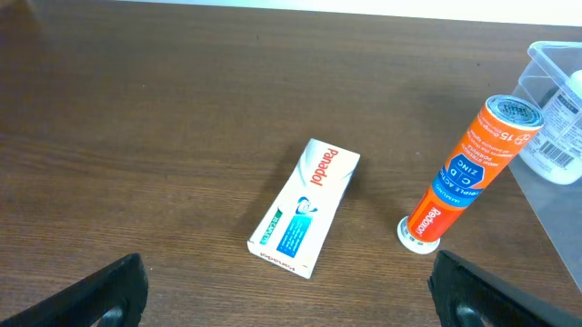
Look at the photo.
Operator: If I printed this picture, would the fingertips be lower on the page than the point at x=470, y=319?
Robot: No
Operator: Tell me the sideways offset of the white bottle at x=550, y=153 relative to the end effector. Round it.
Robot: Right by 9 in
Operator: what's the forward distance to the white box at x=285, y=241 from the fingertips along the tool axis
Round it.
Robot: Approximately 4 in
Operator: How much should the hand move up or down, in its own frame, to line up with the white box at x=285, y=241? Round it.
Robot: Down by 3 in
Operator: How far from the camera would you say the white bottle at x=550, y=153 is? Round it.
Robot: Approximately 10 in
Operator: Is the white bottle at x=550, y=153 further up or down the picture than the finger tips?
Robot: Up
